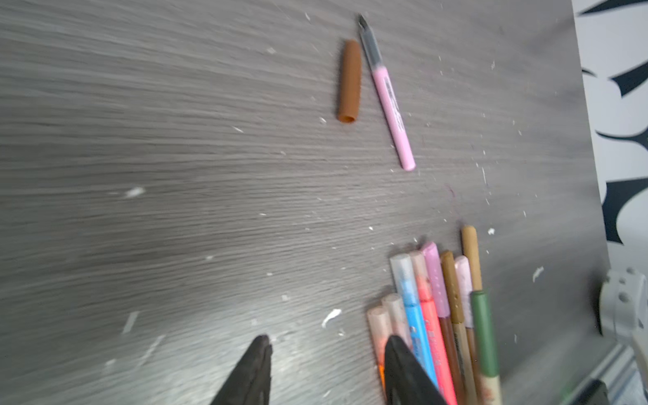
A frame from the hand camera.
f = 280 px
the brown cap near 350,83 depth from viewpoint - 20.1 centimeters
farther from viewpoint the pink pen near 389,99 vs pixel 243,298 - The pink pen near 389,99
depth of pixel 562,347 - 36.6 centimeters
which farther pixel 403,216 vs pixel 559,71 - Pixel 559,71
straight-line distance pixel 243,298 to the brown cap near 350,83 - 15.3 centimeters
